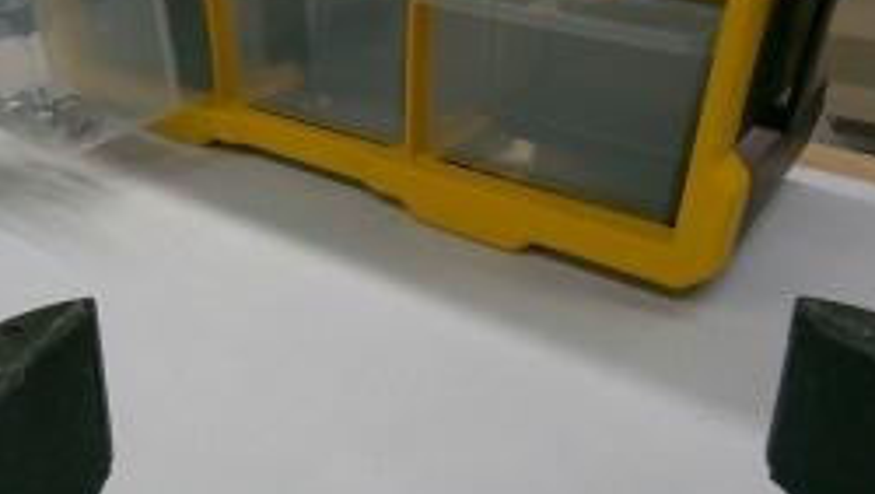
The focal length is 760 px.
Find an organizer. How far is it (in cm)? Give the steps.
Position in the image: (512, 40)
Edge pixels: (50, 77), (817, 77)
Apparent size = 817 - 50 = 767 px
Actual size ~ 31.3 cm
Distance = focal length * actual size / apparent size = 760 * 31.3 / 767 = 31.0 cm
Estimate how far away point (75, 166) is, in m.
0.391
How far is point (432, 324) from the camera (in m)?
0.269
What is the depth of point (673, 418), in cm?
22.6
